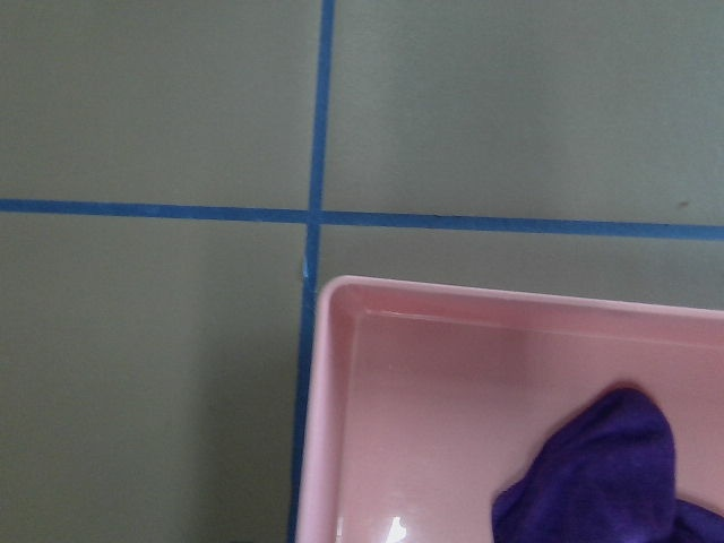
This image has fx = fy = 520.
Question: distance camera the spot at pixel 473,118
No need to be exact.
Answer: 15 in

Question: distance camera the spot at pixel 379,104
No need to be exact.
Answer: 16 in

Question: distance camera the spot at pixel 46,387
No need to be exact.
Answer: 15 in

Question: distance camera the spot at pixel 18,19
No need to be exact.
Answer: 17 in

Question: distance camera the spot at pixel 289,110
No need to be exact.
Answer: 16 in

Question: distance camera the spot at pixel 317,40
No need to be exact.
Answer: 16 in

